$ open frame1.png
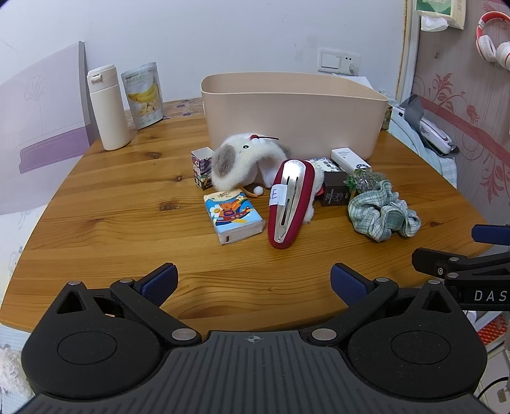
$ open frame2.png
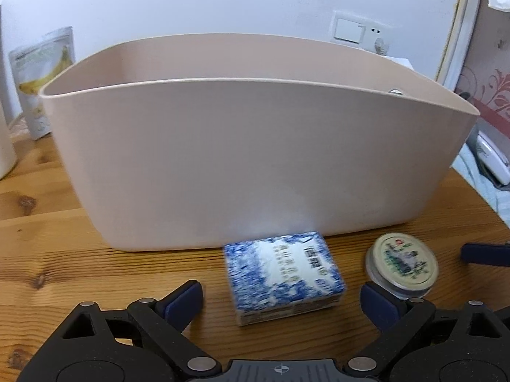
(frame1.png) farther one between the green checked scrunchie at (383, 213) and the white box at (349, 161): The white box.
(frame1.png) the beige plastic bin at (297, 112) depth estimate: 0.29 m.
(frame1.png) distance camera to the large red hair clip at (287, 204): 0.25 m.
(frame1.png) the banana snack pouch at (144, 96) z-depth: 0.48 m.
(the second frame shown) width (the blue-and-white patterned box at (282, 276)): 0.06 m.
